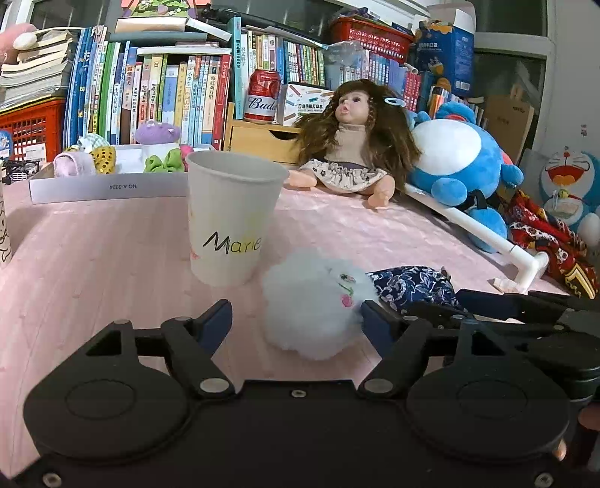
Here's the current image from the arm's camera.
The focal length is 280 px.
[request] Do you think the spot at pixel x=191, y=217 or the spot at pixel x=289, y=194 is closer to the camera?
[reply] It's the spot at pixel x=191, y=217.
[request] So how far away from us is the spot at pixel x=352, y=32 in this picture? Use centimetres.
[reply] It's 56 cm away.
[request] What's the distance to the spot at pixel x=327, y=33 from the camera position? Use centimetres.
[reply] About 66 cm.
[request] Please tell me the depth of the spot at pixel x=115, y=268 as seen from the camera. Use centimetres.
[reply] Estimated at 19 cm.
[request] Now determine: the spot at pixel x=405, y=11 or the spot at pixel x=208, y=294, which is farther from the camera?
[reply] The spot at pixel x=405, y=11, it's more distant.
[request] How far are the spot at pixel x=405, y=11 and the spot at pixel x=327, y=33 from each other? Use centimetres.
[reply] ~31 cm
